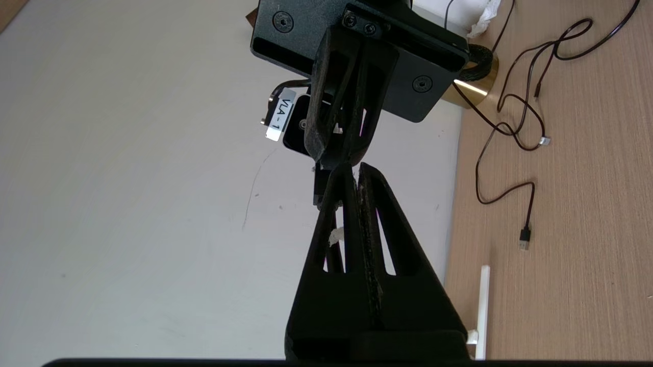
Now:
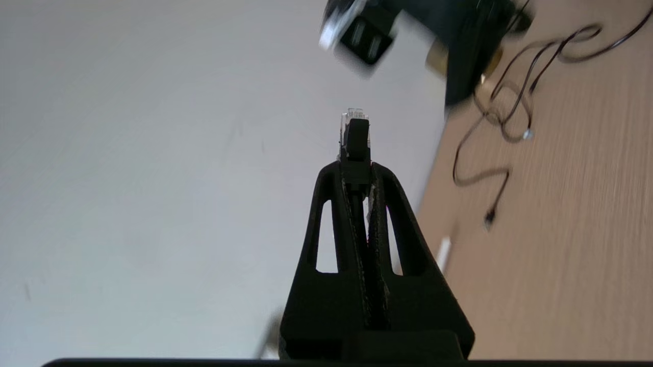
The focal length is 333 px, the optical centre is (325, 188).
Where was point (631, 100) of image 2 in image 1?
[645, 86]
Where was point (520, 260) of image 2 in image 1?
[569, 278]
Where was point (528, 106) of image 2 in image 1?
[538, 111]
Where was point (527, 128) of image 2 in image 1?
[542, 134]
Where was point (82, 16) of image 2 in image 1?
[99, 124]
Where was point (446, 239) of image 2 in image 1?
[485, 265]
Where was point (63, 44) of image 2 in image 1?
[86, 152]
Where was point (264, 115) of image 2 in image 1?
[276, 175]
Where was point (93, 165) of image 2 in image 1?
[124, 259]
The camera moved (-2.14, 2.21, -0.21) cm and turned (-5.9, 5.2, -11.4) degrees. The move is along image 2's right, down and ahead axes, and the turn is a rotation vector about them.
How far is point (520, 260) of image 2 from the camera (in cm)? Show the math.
Same point in image 1: (569, 278)
Lens distortion: small
With the camera's turn undone = (569, 278) rotated by (5.9, -5.2, 11.4) degrees = (503, 278)
Parallax in y = 278 - 260 = 18 px
Pixels from centre = 278 - 188 = 90 px
Depth = (focal length · move down - pixels from centre · move ahead) / parallax = (333 · 2.21 - 90 · (-0.21)) / 18 = (735.93 - (-18.9)) / 18 = 754.83 / 18 = 41.9 cm
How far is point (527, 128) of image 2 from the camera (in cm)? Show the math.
Same point in image 1: (542, 134)
Lens distortion: small
With the camera's turn undone = (542, 134) rotated by (5.9, -5.2, 11.4) degrees = (514, 142)
Parallax in y = 142 - 128 = 14 px
Pixels from centre = 142 - 188 = -46 px
Depth = (focal length · move down - pixels from centre · move ahead) / parallax = (333 · 2.21 - (-46) · (-0.21)) / 14 = (735.93 - 9.66) / 14 = 726.27 / 14 = 51.9 cm
